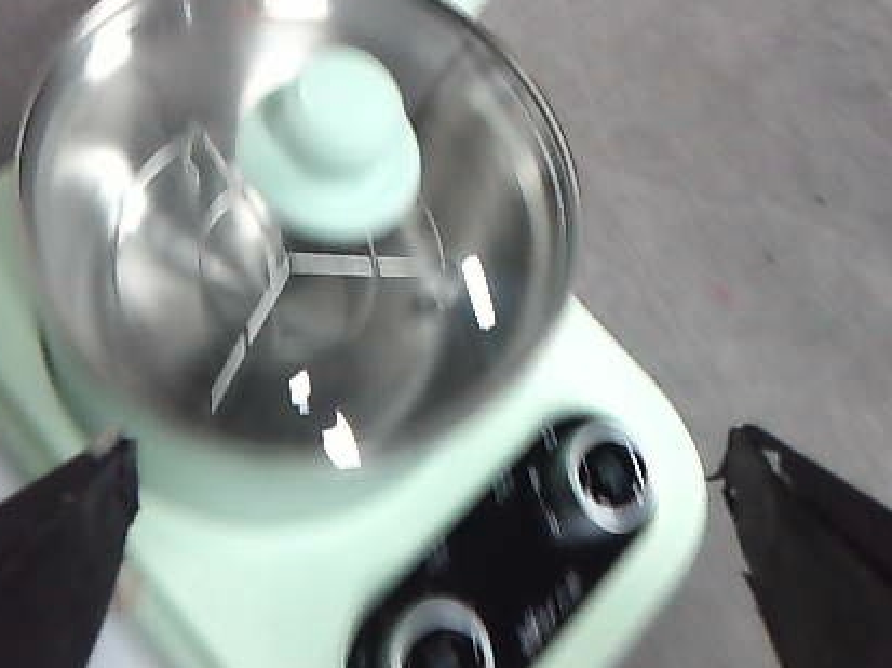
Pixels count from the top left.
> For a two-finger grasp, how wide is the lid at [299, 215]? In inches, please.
Approx. 1.7 inches
